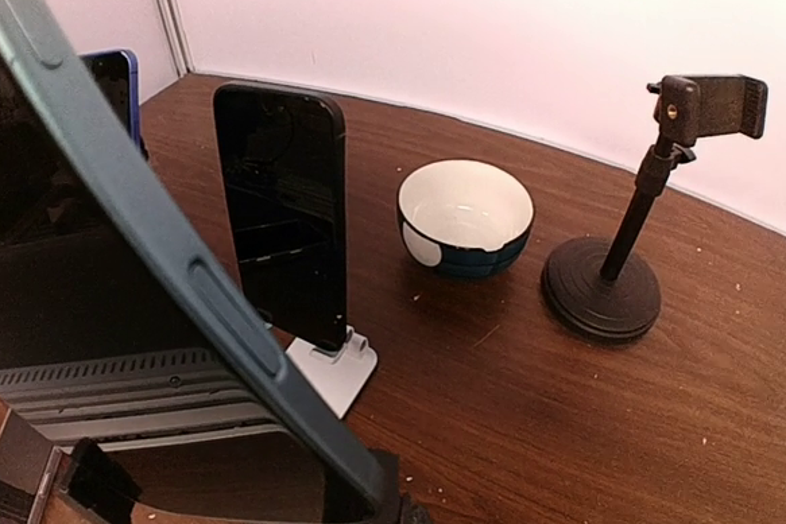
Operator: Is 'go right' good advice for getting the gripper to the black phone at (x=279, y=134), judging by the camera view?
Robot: no
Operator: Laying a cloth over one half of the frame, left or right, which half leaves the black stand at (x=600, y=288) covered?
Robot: right
